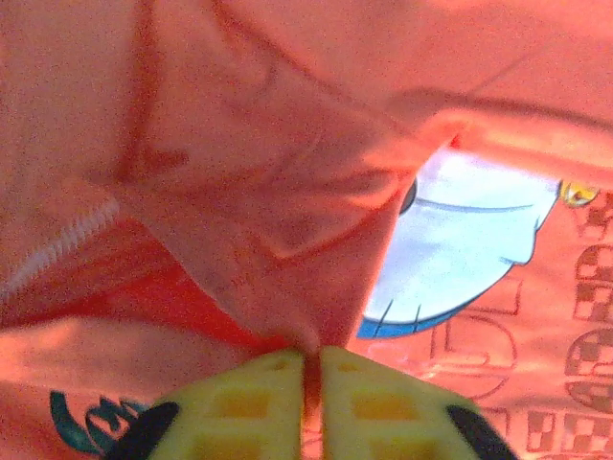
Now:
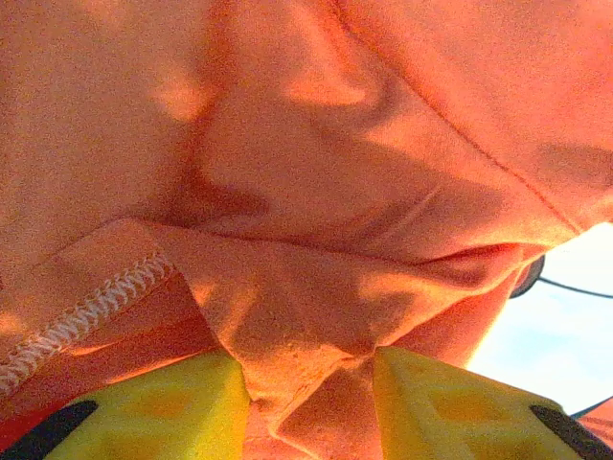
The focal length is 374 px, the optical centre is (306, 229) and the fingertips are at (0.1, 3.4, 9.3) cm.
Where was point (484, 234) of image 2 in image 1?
[361, 161]
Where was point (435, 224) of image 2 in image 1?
[323, 160]
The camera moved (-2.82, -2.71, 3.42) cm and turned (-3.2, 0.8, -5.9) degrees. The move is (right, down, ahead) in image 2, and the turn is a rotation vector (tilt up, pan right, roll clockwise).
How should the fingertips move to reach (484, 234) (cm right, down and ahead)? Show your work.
Match in image 1: (361, 161)
Lens distortion: small
Without the rotation = (361, 161) rotated by (3.2, -0.8, 5.9) degrees = (364, 145)
Parallax in x = 364 - 484 = -120 px
Pixels from centre = 364 - 306 = 58 px
Depth = (focal length · move right - pixels from centre · move ahead) / parallax = (374 · (-2.82) - 58 · 3.42) / (-120) = (-1054.68 - 198.36) / (-120) = -1253.04 / (-120) = 10.4 cm
Right of the camera = (x - centre x) · depth / focal length = (484 - 306) · 10.4 / 374 = 4.9 cm
Down from the camera = (y - centre y) · depth / focal length = (234 - 229) · 10.4 / 374 = 0.1 cm
From the fingertips = (right, down, depth) - fingertips = (4.9, 0.1, 10.4) - (0.1, 3.4, 9.3) = (4.8, -3.3, 1.1) cm
If I closed now, would that point be between the fingertips? no
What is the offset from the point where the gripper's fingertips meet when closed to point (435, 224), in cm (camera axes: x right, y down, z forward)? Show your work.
Match in image 1: (323, 160)
Lens distortion: small
Without the rotation = (323, 160) rotated by (3.2, -0.8, 5.9) degrees = (326, 140)
Parallax in x = 326 - 435 = -109 px
Pixels from centre = 326 - 306 = 20 px
Depth = (focal length · move right - pixels from centre · move ahead) / parallax = (374 · (-2.82) - 20 · 3.42) / (-109) = (-1054.68 - 68.4) / (-109) = -1123.08 / (-109) = 10.3 cm
Right of the camera = (x - centre x) · depth / focal length = (435 - 306) · 10.3 / 374 = 3.6 cm
Down from the camera = (y - centre y) · depth / focal length = (224 - 229) · 10.3 / 374 = -0.1 cm
From the fingertips = (right, down, depth) - fingertips = (3.6, -0.1, 10.3) - (0.1, 3.4, 9.3) = (3.5, -3.5, 1.0) cm
If I closed now, would that point be between the fingertips? no
